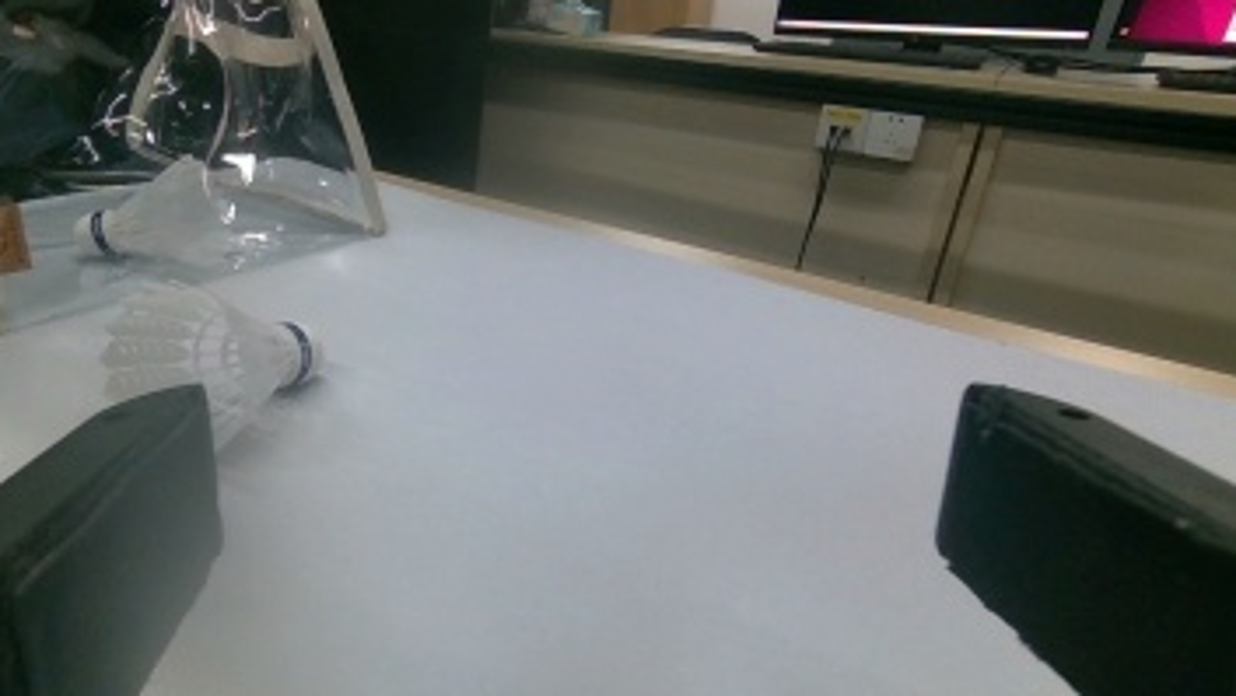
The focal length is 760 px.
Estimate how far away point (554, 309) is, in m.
0.41
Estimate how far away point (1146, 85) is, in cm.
122.0
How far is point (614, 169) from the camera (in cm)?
173.6
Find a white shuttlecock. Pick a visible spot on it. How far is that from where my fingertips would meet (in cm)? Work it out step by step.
Where the fingertips would meet: pixel (570, 403), depth ≈ 11.2 cm
White shuttlecock: pixel (183, 337), depth ≈ 26.4 cm
Forward = object depth - fingertip depth = 26.4 - 11.2 = 15.2 cm
Right of the fingertips ≈ -12.2 cm
Down from the fingertips ≈ -1.4 cm
Straight-line distance = √(forward² + right² + down²) = √(15.2² + (-12.2)² + (-1.4)²) = 19.5 cm
